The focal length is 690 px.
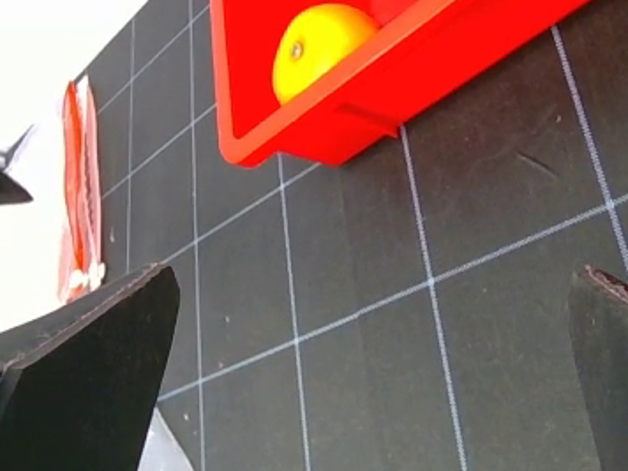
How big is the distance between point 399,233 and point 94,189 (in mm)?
412

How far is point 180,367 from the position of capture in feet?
1.710

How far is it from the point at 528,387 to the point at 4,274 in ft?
2.184

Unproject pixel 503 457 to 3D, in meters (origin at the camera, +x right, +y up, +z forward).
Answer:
(0.086, -0.101, 0.310)

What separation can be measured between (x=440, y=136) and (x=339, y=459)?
18.6 cm

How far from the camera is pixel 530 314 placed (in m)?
0.313

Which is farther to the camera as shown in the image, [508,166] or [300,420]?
[300,420]

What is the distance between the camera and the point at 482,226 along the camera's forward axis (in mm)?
342

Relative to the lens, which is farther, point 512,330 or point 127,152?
point 127,152

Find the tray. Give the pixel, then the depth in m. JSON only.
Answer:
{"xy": [397, 83], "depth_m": 0.349}

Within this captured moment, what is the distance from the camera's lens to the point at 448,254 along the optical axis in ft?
1.166

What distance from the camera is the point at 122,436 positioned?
12.6 centimetres

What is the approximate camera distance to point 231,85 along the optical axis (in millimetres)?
405

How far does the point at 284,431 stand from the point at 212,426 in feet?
0.248

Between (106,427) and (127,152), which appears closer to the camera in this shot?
(106,427)

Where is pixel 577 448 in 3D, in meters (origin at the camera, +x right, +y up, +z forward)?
(0.111, -0.090, 0.284)

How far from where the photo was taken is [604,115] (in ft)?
0.996

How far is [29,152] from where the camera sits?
84.1 centimetres
